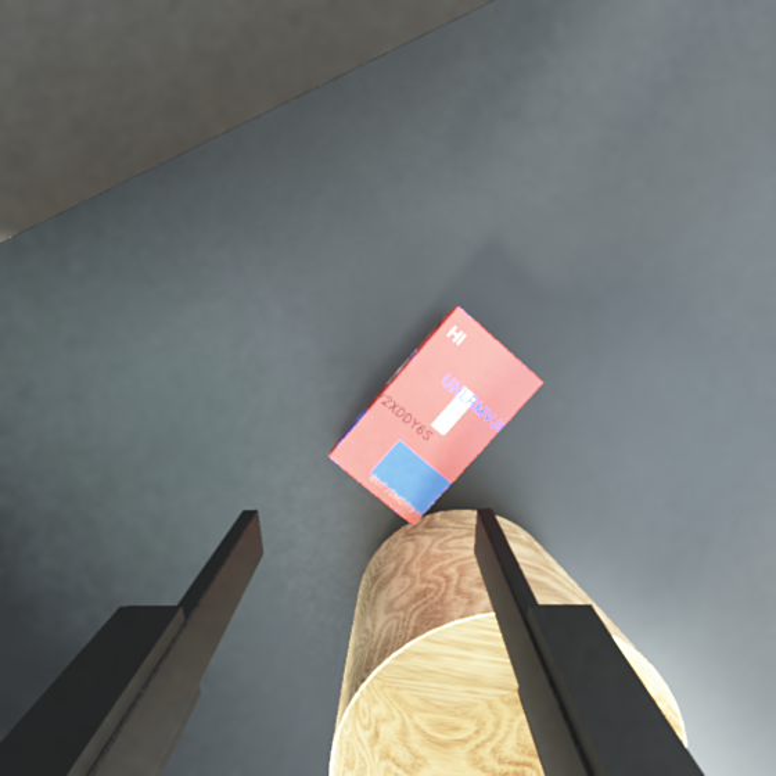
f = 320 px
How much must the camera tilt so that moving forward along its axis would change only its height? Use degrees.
around 6°
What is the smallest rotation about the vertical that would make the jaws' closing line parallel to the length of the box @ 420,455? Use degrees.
around 49°
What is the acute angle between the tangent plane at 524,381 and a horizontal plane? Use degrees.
around 0°
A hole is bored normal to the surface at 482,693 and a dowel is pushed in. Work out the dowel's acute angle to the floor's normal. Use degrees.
around 1°
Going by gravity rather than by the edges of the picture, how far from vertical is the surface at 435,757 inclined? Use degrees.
around 3°
